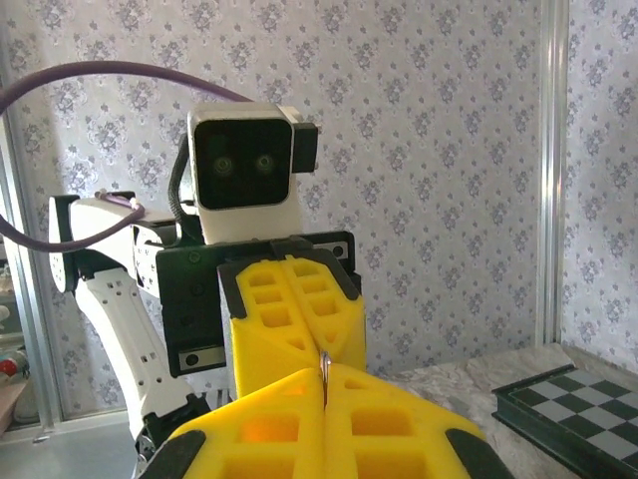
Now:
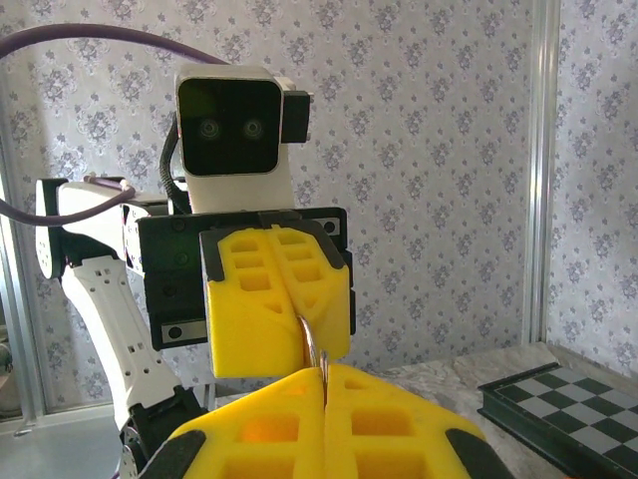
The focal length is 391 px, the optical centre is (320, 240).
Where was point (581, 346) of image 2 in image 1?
[597, 347]
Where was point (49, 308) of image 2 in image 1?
[64, 317]
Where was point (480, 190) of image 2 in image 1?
[491, 190]
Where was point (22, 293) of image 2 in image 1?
[37, 303]
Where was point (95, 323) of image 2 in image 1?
[108, 335]
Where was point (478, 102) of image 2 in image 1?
[487, 101]
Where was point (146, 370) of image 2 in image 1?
[158, 379]
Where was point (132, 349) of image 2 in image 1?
[144, 359]
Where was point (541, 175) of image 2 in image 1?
[553, 173]
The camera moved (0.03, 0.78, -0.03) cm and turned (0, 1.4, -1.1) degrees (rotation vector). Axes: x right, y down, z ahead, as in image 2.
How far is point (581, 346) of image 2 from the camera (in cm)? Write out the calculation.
Match in image 1: (597, 347)
Lens distortion: small
Without the rotation = (597, 347) rotated by (0, -1.4, 1.1) degrees = (581, 350)
Disparity in y = 350 - 346 = 4 px, too small to triangulate
Estimated depth ~ 80.6 cm
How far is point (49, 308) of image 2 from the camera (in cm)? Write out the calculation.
Match in image 1: (64, 317)
Lens distortion: small
Without the rotation = (64, 317) rotated by (0, -1.4, 1.1) degrees = (49, 313)
Disparity in y = 313 - 308 = 5 px, too small to triangulate
Estimated depth ~ 66.0 cm
